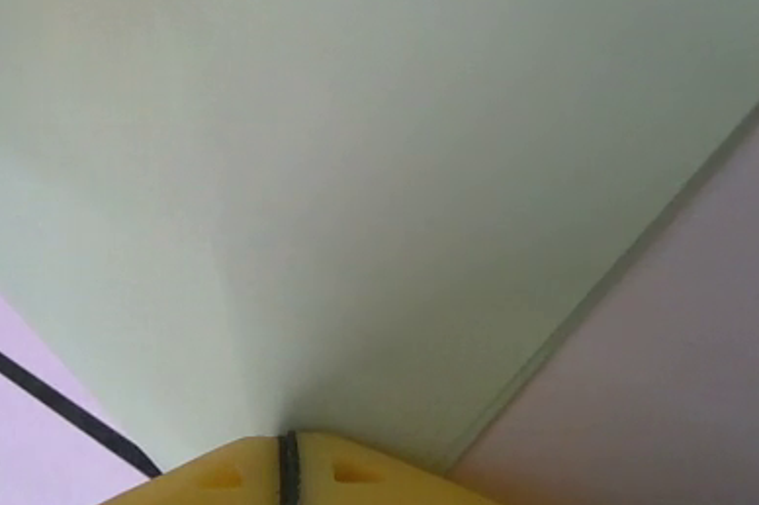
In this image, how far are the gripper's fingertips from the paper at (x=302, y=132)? ~4.3 centimeters
